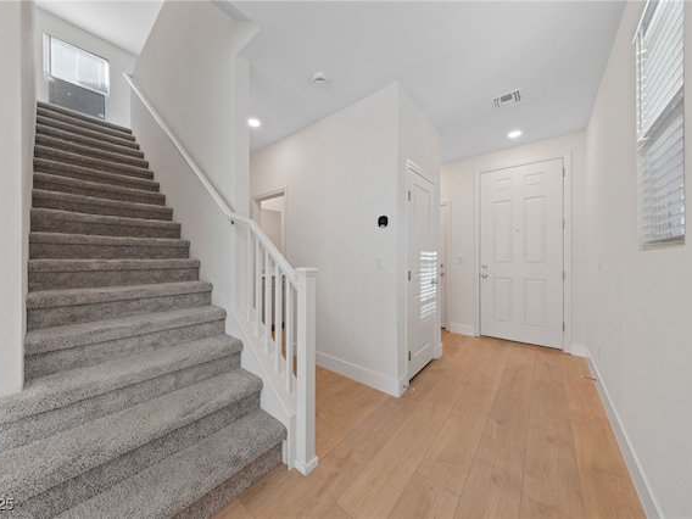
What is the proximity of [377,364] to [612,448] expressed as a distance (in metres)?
1.54

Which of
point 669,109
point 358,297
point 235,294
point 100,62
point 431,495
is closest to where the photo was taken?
point 669,109

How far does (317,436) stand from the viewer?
180 cm

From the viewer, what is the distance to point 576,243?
330 cm

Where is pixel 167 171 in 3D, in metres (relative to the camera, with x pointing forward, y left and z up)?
(2.85, 1.89, 0.93)

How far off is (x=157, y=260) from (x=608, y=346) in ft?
11.5

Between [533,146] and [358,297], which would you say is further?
[533,146]

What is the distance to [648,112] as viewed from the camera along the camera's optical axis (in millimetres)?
1375

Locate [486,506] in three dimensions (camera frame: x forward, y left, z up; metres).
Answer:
(1.33, -0.65, -1.16)

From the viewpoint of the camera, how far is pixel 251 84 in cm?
244

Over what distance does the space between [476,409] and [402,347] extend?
69cm

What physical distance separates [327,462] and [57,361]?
1490 millimetres

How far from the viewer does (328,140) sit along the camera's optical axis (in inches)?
114

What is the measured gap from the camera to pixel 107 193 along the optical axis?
8.26 feet

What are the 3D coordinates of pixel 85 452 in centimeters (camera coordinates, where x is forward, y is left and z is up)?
(106, 104, -77)

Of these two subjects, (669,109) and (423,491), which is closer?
(669,109)

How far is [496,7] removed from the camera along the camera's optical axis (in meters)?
1.68

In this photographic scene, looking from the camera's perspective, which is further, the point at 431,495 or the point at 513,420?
the point at 513,420

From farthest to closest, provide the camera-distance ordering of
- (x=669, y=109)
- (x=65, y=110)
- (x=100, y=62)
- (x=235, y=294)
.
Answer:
1. (x=100, y=62)
2. (x=65, y=110)
3. (x=235, y=294)
4. (x=669, y=109)

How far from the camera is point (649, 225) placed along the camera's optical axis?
1.38m

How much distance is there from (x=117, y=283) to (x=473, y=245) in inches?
158

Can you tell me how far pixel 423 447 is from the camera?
172 cm

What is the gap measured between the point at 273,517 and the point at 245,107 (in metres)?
2.44
